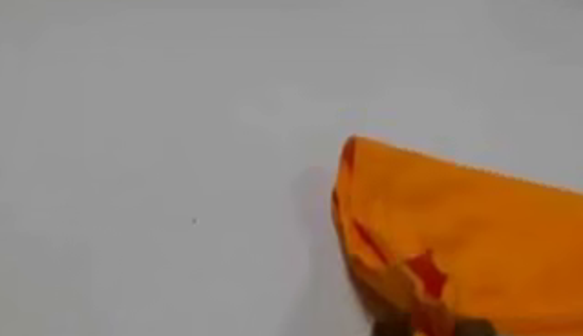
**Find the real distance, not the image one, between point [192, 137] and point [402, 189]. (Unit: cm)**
I get 10.8 centimeters.

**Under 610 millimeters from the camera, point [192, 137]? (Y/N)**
Y

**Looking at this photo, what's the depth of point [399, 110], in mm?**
Close to 356 millimeters.

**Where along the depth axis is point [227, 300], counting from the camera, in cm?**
23.3 centimeters from the camera.

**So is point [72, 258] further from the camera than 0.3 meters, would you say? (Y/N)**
N

